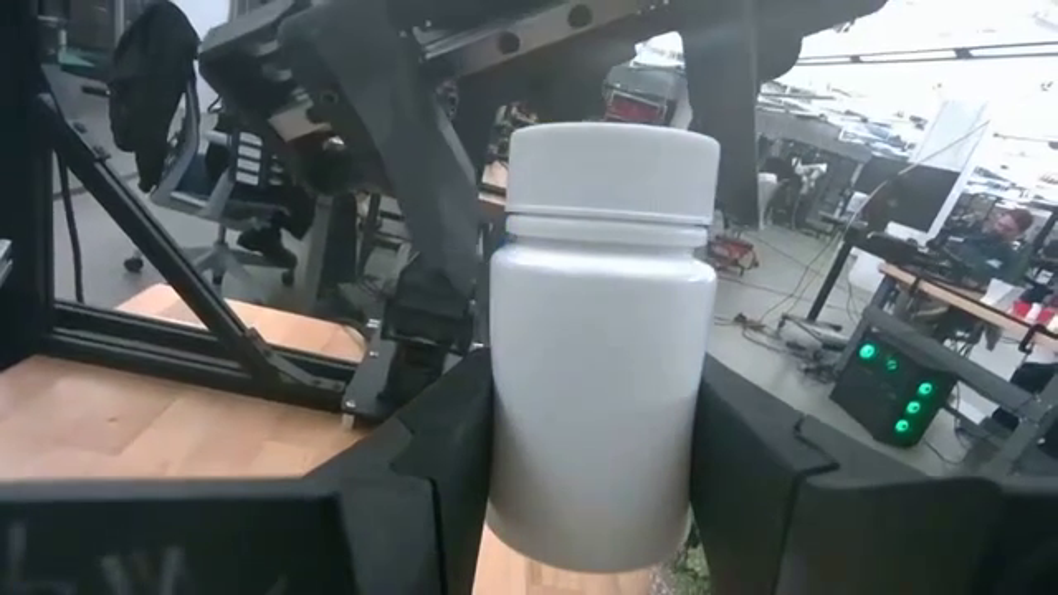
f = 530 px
The span of the white cap seen at (625, 172) along its longest direction is 3.3 centimeters.
The physical width of the white cap seen at (625, 172) comes out to 1.4 centimeters.
The camera sees the white cap seen at (625, 172) at a depth of 7.8 centimeters.
Seen from the camera, the bottle seen at (604, 286) lies at a depth of 7.9 centimeters.
